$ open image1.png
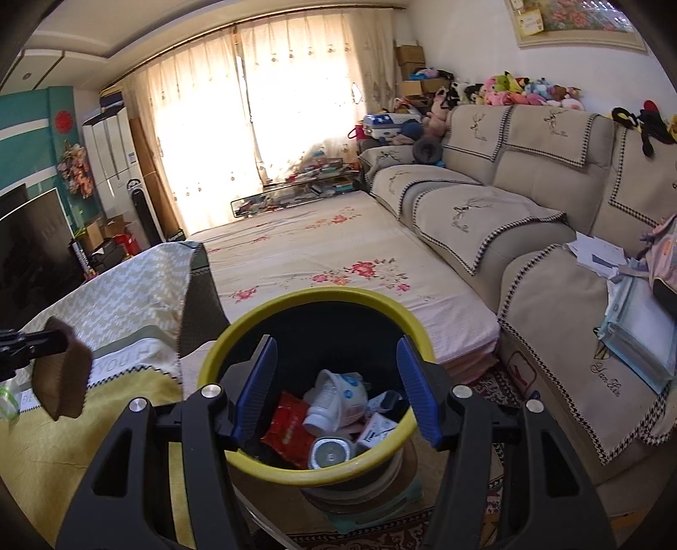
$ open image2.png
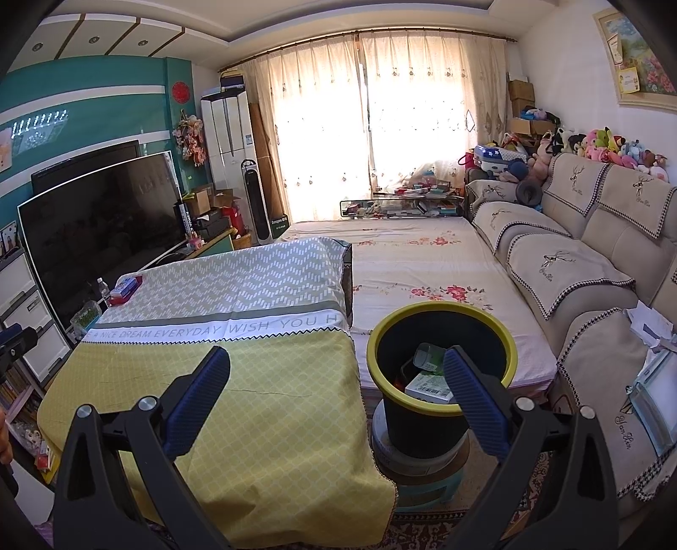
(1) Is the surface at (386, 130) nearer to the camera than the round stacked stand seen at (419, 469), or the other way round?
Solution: the round stacked stand seen at (419, 469)
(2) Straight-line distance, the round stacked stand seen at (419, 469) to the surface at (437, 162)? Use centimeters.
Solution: Around 280.6cm, point to point.
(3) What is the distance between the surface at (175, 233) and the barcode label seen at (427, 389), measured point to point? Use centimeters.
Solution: My estimate is 226.6cm.
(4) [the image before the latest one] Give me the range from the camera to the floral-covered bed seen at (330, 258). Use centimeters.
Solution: About 137.8cm.
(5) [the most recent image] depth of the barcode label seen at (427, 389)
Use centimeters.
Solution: It's 35.4cm away.
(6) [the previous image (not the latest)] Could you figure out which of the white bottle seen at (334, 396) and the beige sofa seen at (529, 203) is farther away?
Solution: The beige sofa sits farther back.
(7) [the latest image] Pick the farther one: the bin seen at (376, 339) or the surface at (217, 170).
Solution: I'd go with the surface at (217, 170).
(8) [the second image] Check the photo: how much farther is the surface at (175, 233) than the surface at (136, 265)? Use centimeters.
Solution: It's 39.5cm deeper.
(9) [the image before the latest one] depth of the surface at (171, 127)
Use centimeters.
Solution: 201.0cm, roughly.
